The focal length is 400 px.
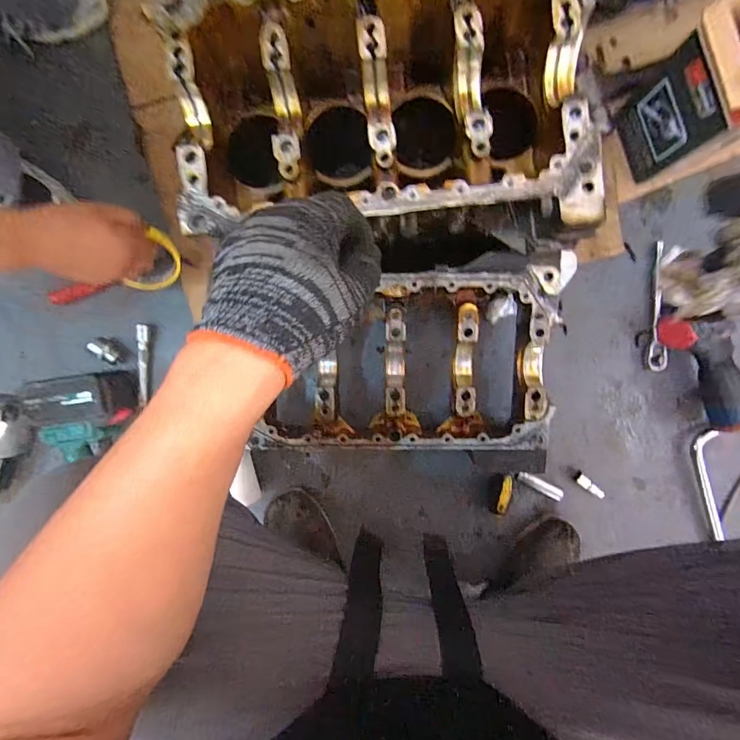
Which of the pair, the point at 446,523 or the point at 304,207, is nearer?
the point at 304,207

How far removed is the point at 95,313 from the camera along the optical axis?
650mm

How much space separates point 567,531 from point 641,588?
0.25 meters

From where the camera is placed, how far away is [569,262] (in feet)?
1.98

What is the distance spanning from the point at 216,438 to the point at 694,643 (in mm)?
403

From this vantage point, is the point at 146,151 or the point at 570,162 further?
the point at 146,151

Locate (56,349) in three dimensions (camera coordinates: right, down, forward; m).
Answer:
(-0.503, -0.030, 0.683)

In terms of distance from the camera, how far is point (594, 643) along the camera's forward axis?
370 millimetres

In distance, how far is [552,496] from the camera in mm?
601

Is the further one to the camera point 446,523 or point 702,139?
point 446,523

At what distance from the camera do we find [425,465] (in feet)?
2.15

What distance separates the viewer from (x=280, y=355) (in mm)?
213

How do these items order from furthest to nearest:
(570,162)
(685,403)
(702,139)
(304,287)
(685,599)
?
(685,403), (702,139), (570,162), (685,599), (304,287)

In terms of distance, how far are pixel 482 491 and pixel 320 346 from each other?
0.51 metres

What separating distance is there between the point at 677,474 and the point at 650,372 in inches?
6.97

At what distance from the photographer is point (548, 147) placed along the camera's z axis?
43.5 cm

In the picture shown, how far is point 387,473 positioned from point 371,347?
0.682 ft

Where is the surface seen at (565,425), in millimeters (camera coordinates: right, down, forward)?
(316, 91, 623)

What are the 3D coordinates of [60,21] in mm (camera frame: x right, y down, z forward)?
(-435, -491, 617)

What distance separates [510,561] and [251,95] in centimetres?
72.7

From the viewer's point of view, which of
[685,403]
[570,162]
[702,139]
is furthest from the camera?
[685,403]

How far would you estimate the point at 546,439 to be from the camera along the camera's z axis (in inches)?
20.64

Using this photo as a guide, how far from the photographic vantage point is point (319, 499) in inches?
24.95
